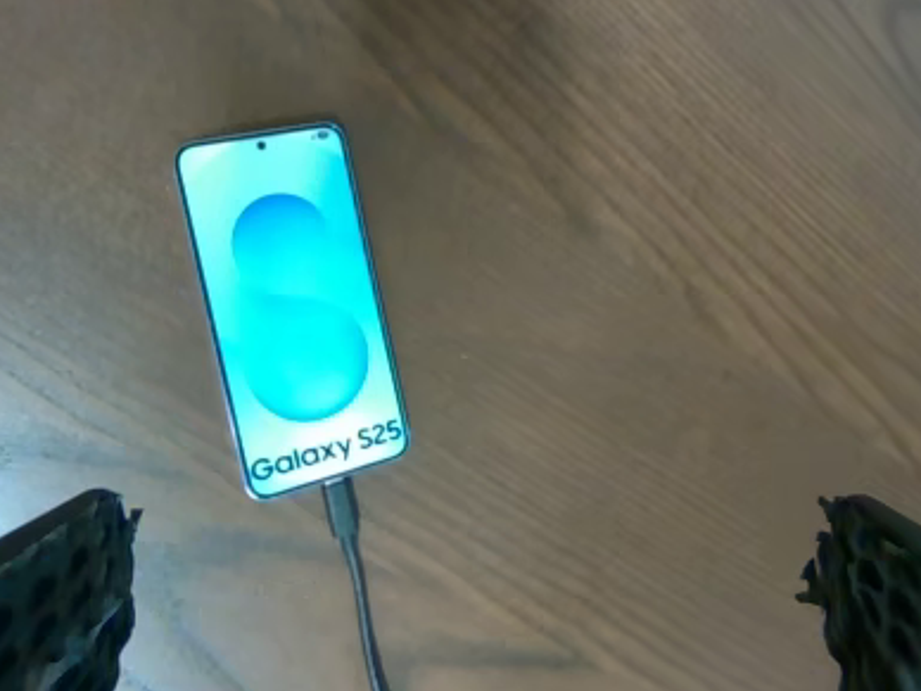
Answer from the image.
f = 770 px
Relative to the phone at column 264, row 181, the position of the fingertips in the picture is lower.
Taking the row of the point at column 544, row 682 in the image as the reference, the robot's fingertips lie above it.
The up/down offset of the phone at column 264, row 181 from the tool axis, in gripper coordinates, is 3.3 cm down.
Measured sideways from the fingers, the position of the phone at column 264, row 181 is 8.4 cm left.
